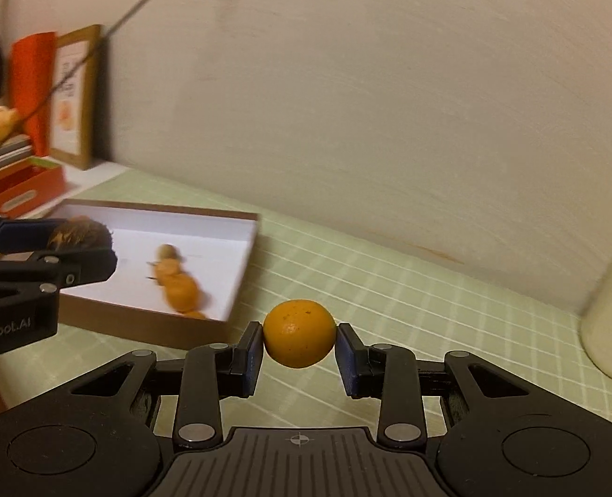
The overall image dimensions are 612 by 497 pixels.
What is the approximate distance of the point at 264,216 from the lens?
561mm

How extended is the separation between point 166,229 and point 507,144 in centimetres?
48.9

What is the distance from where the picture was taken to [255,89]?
20.59 inches

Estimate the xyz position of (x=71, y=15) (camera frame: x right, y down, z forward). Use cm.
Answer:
(-63.6, -63.7, 63.6)

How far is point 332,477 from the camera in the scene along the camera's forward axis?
1.86 inches

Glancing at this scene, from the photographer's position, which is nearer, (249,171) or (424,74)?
(424,74)

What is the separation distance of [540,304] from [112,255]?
512 millimetres

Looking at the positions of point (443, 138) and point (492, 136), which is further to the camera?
point (443, 138)

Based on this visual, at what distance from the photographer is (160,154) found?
2.235ft

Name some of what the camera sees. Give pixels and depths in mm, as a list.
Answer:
- green checked tablecloth (394, 279): 448 mm
- box (188, 223): 479 mm

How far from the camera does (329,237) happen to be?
523 mm

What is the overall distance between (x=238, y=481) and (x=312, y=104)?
1.688 feet

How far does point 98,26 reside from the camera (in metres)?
0.564

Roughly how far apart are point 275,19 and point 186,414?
54.6 centimetres

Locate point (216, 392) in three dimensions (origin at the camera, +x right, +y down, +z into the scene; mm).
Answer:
(-20, 32, 72)

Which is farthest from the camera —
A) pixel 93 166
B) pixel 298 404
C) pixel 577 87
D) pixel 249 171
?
pixel 93 166

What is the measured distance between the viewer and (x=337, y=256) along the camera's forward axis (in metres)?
0.482

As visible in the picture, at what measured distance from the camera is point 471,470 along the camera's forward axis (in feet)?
0.147
